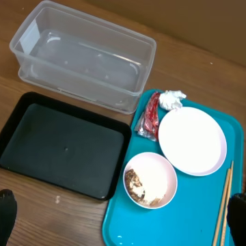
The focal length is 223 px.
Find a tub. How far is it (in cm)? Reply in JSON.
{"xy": [83, 54], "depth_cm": 63.3}
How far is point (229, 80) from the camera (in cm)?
70.5
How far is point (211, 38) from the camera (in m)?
0.695
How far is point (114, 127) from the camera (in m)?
0.549
